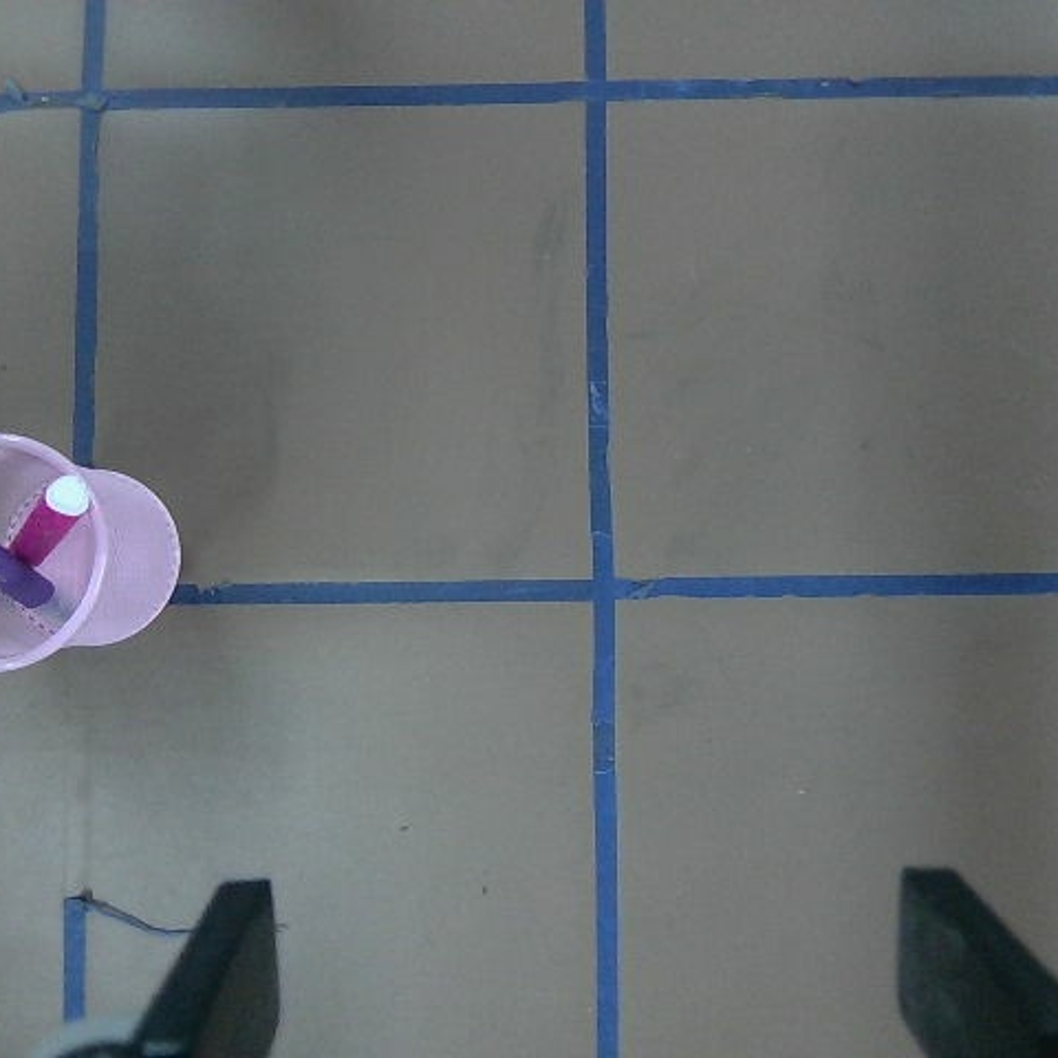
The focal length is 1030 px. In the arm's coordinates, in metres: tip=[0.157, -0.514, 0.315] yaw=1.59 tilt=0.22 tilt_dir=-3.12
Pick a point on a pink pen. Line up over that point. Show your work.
Pink pen: pixel (62, 505)
Going straight down, the gripper lands at: (537, 728)
Offset right in the image ~ -0.171 m
Offset up in the image ~ 0.093 m
Image right, in the arm's axes = (cos(yaw), sin(yaw)) = (cos(1.59), sin(1.59)) = (-0.019, 1.000)
Image up, in the arm's axes = (-sin(yaw), cos(yaw)) = (-1.000, -0.019)
Move = offset right * image right + offset up * image up = -0.171 * (-0.019, 1.000) + 0.093 * (-1.000, -0.019) = (-0.090, -0.173) m
Goal = tip + move = (0.157, -0.514) + (-0.090, -0.173) = (0.067, -0.687) m
Distance to move = sqrt((-0.090)**2 + (-0.173)**2) = 0.195 m
Lined up to begin with (within 0.02 m)? 0.195 >= 0.02, so no
